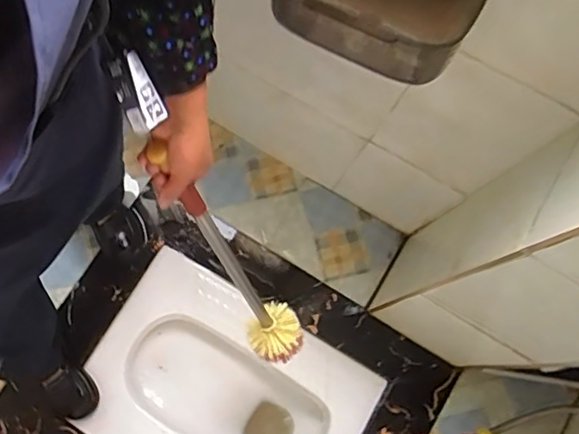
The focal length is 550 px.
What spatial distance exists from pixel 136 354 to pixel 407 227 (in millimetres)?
626

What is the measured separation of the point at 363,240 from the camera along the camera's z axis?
124.9 centimetres

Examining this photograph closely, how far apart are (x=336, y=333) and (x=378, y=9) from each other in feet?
2.355

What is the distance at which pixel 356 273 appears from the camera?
122.3cm

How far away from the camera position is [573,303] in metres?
0.721

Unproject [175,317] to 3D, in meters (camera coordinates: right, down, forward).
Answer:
(-0.255, 0.223, 1.188)

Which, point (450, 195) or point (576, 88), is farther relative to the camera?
point (450, 195)

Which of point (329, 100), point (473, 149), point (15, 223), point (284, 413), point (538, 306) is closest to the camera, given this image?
point (15, 223)

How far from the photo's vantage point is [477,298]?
85.5 centimetres

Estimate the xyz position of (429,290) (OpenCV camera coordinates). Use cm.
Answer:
(20.8, 11.7, 91.2)

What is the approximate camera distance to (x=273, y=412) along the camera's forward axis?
4.168 feet

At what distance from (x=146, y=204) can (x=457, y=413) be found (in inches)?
30.21

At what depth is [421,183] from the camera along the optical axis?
1.037 m

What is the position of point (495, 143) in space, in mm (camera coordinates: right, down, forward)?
(280, -102, 848)

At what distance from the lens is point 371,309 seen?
1.193m

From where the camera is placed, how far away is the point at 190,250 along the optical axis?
119.3 cm

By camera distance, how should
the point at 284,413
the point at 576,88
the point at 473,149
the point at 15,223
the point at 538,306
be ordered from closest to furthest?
the point at 15,223 → the point at 576,88 → the point at 538,306 → the point at 473,149 → the point at 284,413

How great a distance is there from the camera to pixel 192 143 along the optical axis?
51.6 centimetres

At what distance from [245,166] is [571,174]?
717 mm

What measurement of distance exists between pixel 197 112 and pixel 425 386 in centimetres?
89.1

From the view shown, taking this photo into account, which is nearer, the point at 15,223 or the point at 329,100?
the point at 15,223

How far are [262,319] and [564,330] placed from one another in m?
0.400
